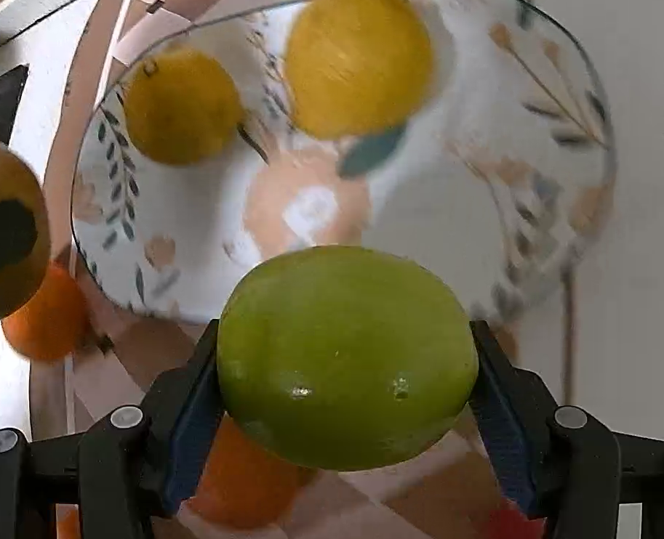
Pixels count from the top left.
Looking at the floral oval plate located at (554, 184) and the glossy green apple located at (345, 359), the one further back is the floral oval plate.
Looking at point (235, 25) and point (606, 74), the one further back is point (235, 25).
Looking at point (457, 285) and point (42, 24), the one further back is point (42, 24).
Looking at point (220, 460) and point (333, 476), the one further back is point (333, 476).
